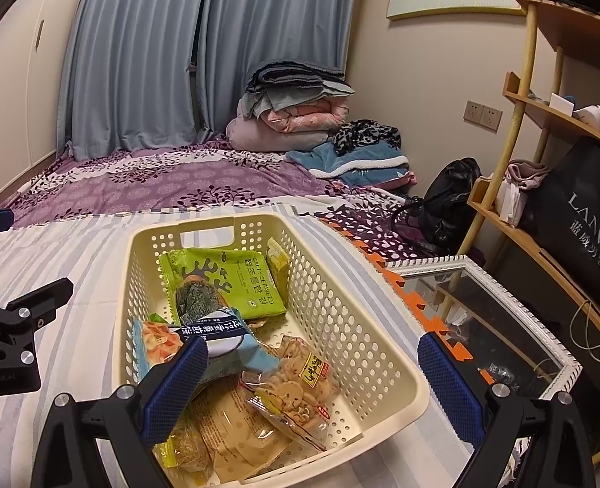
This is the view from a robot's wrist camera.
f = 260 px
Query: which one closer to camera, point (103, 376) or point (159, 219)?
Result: point (103, 376)
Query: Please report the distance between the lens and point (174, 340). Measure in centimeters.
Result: 15.8
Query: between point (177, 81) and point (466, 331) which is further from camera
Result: point (177, 81)
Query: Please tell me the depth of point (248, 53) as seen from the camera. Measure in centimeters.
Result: 133.8
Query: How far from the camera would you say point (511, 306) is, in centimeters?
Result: 39.6
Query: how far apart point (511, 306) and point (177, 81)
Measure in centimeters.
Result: 171.9
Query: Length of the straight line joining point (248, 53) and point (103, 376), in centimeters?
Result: 178.1
